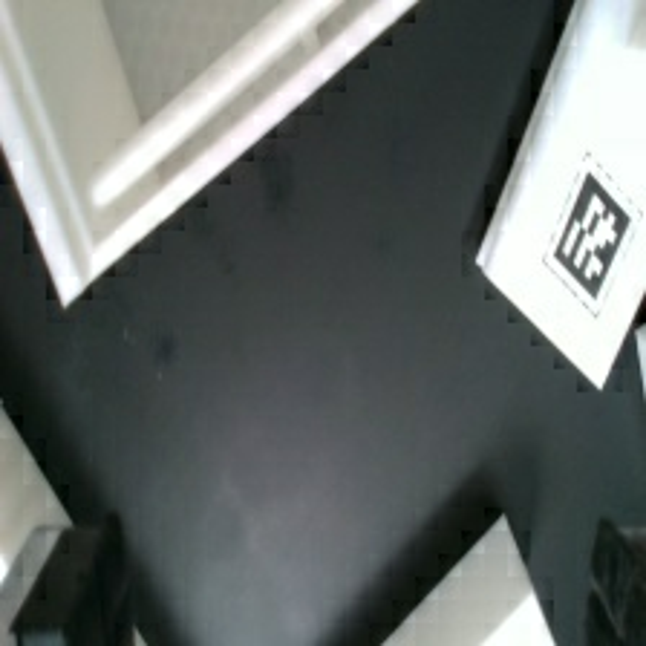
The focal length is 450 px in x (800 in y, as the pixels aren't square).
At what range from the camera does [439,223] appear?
175mm

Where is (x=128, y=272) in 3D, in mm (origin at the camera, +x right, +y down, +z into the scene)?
(-77, -10, 177)

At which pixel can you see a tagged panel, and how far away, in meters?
[586, 246], 0.165 meters

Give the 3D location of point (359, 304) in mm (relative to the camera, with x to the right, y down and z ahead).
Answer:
(12, -3, 180)

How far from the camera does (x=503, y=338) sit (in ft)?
0.604

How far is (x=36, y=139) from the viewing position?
0.107 meters

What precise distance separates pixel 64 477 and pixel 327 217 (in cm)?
12.6

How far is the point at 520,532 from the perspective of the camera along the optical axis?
0.657 feet

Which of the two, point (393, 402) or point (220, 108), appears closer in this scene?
point (220, 108)

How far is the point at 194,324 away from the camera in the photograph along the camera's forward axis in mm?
181

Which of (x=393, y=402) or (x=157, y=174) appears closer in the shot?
(x=157, y=174)

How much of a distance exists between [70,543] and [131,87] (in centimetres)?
11.5

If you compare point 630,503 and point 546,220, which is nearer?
point 546,220

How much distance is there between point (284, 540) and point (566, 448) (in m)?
0.122

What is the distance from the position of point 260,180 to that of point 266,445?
0.062m

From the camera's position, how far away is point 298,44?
11.4 cm

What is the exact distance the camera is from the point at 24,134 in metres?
0.104

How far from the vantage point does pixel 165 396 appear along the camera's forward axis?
7.33 inches
